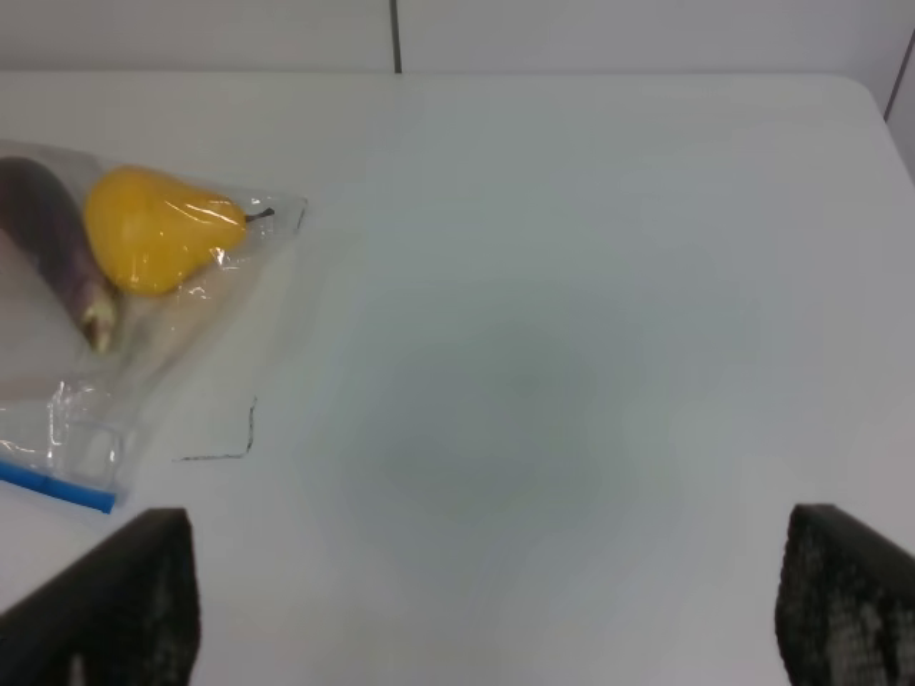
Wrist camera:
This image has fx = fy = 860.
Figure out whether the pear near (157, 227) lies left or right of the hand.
left

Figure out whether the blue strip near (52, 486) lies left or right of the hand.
left

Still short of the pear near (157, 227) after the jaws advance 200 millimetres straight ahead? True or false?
True

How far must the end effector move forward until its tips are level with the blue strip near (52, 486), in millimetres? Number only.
292

